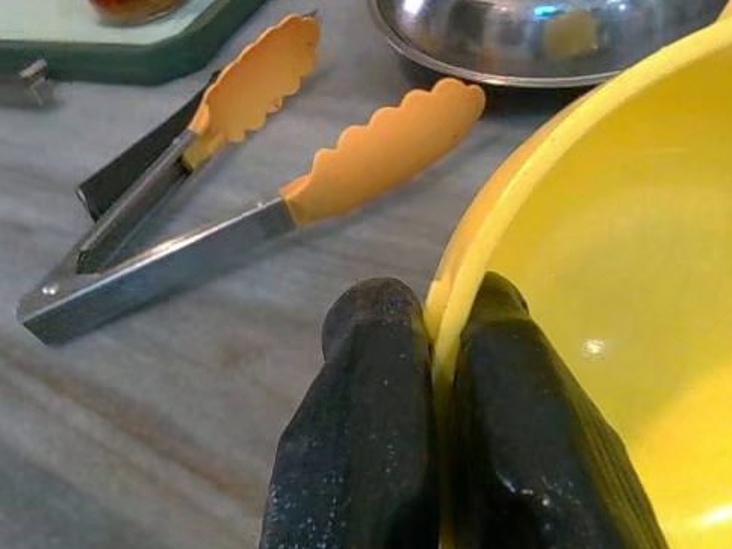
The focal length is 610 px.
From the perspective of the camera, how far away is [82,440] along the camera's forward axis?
19.1 centimetres

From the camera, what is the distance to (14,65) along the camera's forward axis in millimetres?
372

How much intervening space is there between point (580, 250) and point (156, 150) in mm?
202

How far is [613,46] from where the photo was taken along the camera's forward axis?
0.22 m

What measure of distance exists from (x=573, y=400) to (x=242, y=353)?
0.15 m

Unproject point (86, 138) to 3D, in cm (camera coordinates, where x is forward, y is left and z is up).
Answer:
(31.1, 14.3, 7.0)

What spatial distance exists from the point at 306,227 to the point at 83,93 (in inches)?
7.83

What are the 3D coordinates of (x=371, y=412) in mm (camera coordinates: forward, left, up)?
(63, -1, -14)

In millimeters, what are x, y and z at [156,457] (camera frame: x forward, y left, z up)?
(182, 62, -54)

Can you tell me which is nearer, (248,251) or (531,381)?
(531,381)

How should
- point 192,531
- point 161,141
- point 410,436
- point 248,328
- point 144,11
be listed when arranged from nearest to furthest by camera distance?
point 410,436 → point 192,531 → point 248,328 → point 161,141 → point 144,11

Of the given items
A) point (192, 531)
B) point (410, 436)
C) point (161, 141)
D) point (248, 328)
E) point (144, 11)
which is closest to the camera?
point (410, 436)

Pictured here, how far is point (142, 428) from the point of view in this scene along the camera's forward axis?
0.19 m

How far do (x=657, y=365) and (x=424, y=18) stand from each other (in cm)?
17.9

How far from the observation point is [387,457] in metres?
0.06

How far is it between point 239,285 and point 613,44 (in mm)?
163

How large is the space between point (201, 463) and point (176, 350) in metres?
0.04

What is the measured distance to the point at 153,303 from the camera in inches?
8.76

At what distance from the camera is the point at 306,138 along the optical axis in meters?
0.27

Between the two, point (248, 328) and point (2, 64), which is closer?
point (248, 328)

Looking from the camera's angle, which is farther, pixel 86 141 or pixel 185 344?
pixel 86 141

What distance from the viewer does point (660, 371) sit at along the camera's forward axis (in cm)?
13.5

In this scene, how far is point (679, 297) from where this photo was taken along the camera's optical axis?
0.13m
